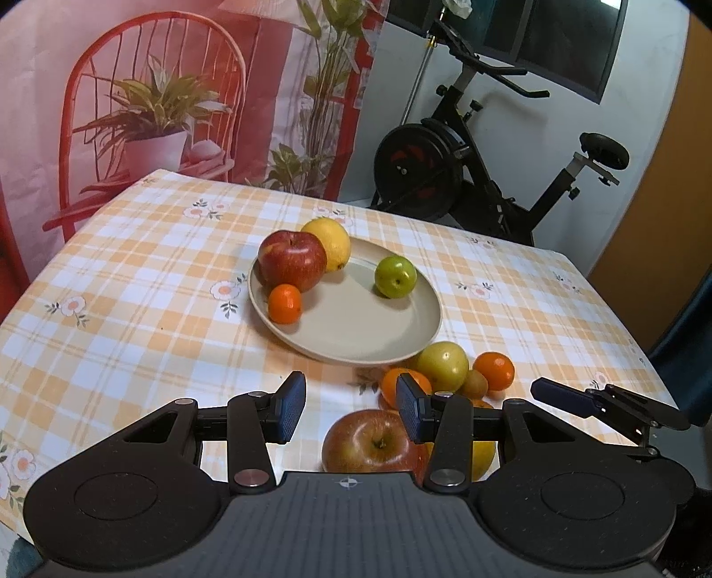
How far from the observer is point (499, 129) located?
51.53 inches

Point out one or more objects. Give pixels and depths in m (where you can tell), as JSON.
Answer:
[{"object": "exercise bike", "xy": [485, 177]}, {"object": "table", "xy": [133, 285], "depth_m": 0.292}, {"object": "orange-brown wall", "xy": [667, 177]}, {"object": "dark window", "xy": [556, 45]}]

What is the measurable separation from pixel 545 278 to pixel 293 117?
0.717m

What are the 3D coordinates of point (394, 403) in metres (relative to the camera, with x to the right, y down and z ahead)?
(0.035, 0.079, 0.249)

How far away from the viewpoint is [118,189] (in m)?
0.491

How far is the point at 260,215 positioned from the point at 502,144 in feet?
4.478

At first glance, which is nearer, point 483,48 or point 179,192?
point 179,192

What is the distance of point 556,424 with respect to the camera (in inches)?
2.94

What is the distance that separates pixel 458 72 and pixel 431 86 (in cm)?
17.5

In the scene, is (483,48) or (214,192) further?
(483,48)

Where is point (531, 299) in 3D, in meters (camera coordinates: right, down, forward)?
(0.276, -0.004, 0.449)

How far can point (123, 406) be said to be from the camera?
0.199m

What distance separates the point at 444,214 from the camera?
1.410 m

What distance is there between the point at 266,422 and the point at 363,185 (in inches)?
67.82

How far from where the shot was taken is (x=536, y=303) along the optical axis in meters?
0.444

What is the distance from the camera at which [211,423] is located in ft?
0.292

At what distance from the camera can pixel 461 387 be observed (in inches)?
10.87

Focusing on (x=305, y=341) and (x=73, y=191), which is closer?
(x=305, y=341)
